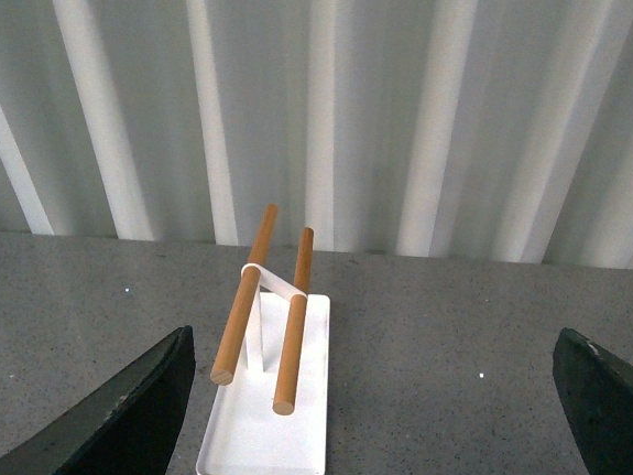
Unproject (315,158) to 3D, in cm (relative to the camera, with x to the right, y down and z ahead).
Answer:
(-0.1, -10.9, 60.9)

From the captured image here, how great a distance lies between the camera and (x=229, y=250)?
678 mm

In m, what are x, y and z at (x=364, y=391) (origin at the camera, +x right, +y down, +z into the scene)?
(0.049, 0.156, 0.438)

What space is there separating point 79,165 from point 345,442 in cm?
55.8

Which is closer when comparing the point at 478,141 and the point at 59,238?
the point at 478,141

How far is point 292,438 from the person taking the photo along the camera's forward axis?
38.9cm

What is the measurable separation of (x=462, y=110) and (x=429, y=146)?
5.9cm

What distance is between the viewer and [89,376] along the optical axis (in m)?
0.45

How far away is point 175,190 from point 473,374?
501mm

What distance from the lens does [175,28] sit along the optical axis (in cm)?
55.5

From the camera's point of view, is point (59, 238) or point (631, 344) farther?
point (59, 238)

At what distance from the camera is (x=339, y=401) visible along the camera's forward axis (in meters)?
0.43

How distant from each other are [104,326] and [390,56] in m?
0.47

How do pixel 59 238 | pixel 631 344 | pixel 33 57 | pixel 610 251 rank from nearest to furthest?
1. pixel 631 344
2. pixel 33 57
3. pixel 610 251
4. pixel 59 238

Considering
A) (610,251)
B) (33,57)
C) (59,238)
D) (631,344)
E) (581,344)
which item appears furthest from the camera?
(59,238)

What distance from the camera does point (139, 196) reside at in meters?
0.65

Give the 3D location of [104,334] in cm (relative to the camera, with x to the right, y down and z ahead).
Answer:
(-24.3, 11.1, 50.4)

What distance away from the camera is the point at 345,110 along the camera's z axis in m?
0.56

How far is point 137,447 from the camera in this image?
7.5 cm

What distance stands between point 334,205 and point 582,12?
14.65 inches

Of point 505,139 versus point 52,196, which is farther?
point 52,196

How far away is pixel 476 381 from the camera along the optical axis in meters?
0.45

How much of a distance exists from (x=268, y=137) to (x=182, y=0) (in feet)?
0.62
